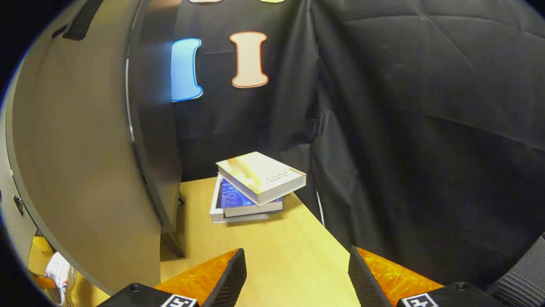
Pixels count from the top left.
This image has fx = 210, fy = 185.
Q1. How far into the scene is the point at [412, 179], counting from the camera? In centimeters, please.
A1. Around 51.3 cm.

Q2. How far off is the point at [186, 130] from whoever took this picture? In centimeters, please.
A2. Around 71.8 cm.

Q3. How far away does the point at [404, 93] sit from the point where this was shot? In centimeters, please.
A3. Around 49.4 cm.

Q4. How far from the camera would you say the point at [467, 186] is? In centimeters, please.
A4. Around 34.8 cm.

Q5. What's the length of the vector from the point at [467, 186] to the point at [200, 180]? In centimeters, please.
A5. Around 88.5 cm.

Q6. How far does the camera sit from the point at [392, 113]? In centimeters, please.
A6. Around 55.4 cm.

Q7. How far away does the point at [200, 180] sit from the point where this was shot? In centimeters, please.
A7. Around 74.5 cm.

